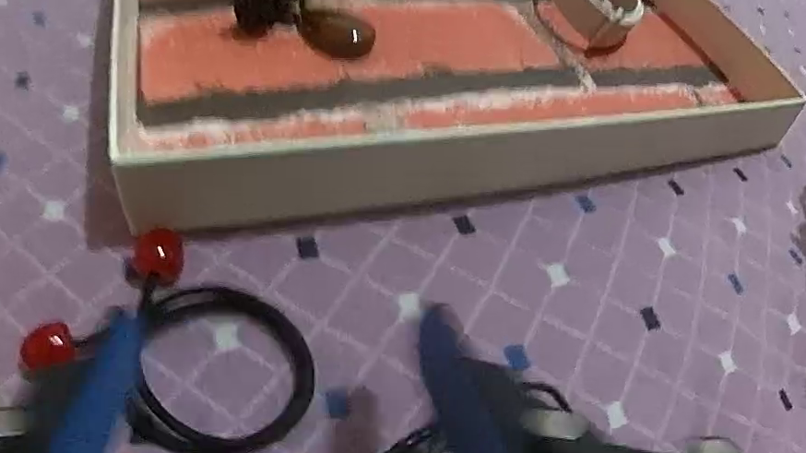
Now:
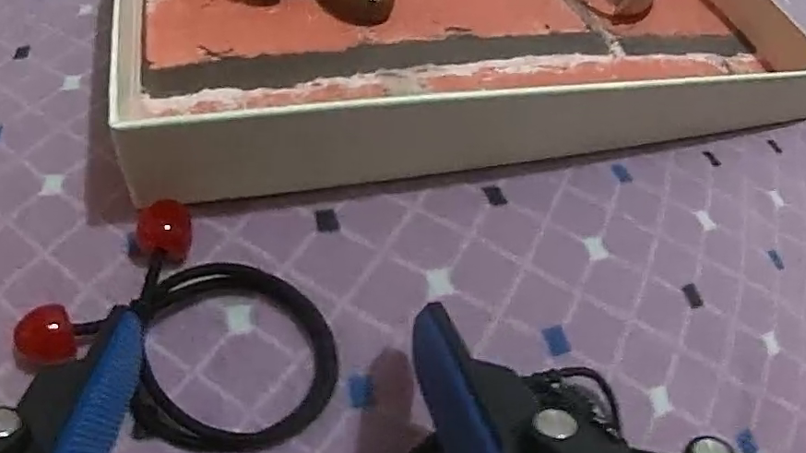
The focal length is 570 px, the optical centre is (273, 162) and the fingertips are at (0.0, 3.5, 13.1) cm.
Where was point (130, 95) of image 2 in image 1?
[127, 128]
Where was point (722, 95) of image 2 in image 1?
[690, 127]
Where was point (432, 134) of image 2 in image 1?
[407, 168]
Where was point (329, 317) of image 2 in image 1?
[308, 336]
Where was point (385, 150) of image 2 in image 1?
[364, 183]
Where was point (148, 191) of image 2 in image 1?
[143, 219]
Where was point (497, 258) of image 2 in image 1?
[464, 283]
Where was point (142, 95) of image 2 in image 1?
[137, 126]
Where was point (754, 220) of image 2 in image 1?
[716, 246]
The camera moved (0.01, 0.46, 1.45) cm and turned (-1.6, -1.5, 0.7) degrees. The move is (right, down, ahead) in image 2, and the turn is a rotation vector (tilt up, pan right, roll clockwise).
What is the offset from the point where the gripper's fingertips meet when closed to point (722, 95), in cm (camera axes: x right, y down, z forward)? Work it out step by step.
Match in image 1: (690, 127)
Lens distortion: too large to triangulate
Estimated depth ≈ 16.4 cm
Right of the camera ≈ 16.9 cm
Down from the camera ≈ -2.5 cm
Offset = (right, down, depth) - fingertips = (16.9, -2.5, 16.4) - (0.0, 3.5, 13.1) = (16.9, -6.0, 3.3) cm
Between the fingers? no
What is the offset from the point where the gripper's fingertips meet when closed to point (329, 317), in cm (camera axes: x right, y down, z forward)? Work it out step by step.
Match in image 1: (308, 336)
Lens distortion: small
Without the rotation = (308, 336) rotated by (1.6, 1.5, -0.7) degrees = (325, 319)
Shift in x = 325 - 329 = -4 px, too small to triangulate
Estimated depth ≈ 13.9 cm
Right of the camera = (x - centre x) * depth / focal length = (329 - 273) * 13.9 / 570 = 1.4 cm
Down from the camera = (y - centre y) * depth / focal length = (317 - 162) * 13.9 / 570 = 3.8 cm
Offset = (right, down, depth) - fingertips = (1.4, 3.8, 13.9) - (0.0, 3.5, 13.1) = (1.4, 0.3, 0.8) cm
Between the fingers? maybe
